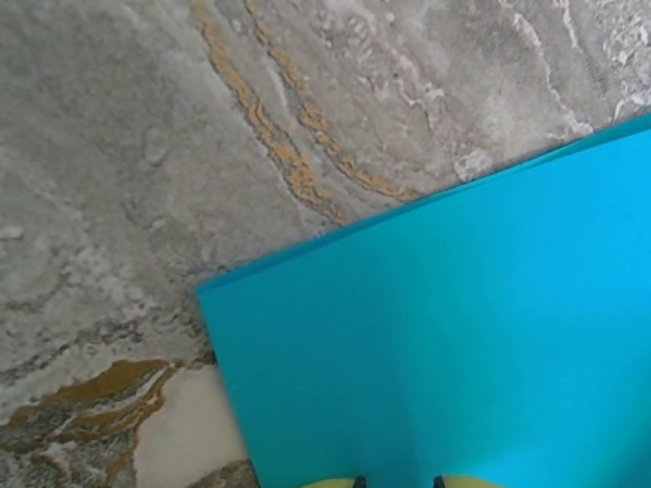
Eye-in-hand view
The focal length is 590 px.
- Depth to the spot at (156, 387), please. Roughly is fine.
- 7 cm
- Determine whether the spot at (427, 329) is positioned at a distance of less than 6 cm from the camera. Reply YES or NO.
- NO
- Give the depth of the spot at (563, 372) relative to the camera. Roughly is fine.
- 10 cm
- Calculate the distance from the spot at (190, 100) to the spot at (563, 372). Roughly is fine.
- 8 cm
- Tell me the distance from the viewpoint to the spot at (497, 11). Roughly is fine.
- 8 cm
